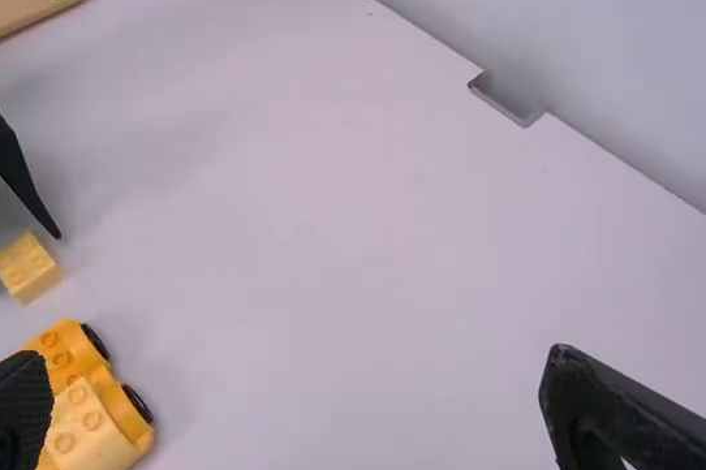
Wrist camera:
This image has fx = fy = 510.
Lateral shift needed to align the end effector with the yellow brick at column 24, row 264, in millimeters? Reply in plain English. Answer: The lateral move that lines the hand up with the yellow brick at column 24, row 264 is 177 millimeters to the left.
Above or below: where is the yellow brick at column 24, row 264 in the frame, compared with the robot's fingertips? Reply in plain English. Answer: The yellow brick at column 24, row 264 appears above the robot's fingertips in the frame.
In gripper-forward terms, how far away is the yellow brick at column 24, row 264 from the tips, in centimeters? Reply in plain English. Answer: The approach-axis offset between the TCP and the yellow brick at column 24, row 264 is 20.8 centimeters.
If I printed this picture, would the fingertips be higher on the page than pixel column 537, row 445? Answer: Yes.
